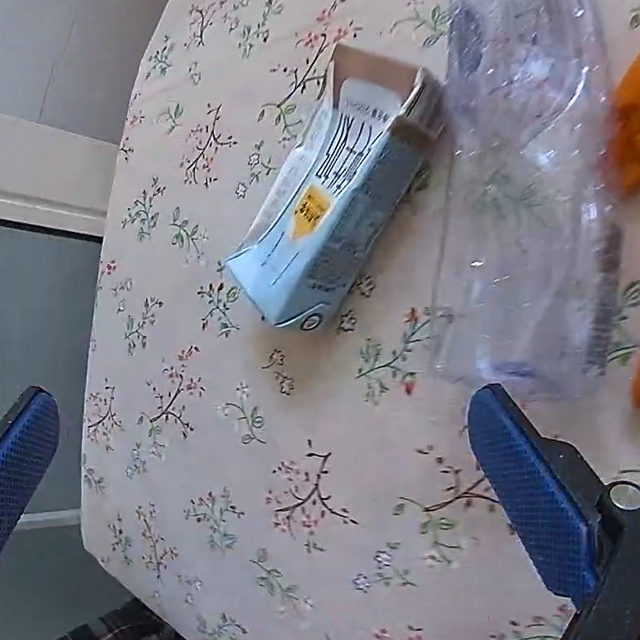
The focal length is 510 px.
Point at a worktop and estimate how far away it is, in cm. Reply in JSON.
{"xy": [349, 497], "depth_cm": 20.7}
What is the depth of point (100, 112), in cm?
52.2
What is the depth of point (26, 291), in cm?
38.1
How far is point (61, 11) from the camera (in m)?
0.472
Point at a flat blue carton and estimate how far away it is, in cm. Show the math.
Pixel: (333, 210)
Opposite edges: (267, 323), (402, 62)
Apparent size = √((402 - 267)² + (323 - 62)²) = 294 px
True size ≈ 12.0 cm
Distance = focal length · true size / apparent size = 510 · 12.0 / 294 = 20.8 cm
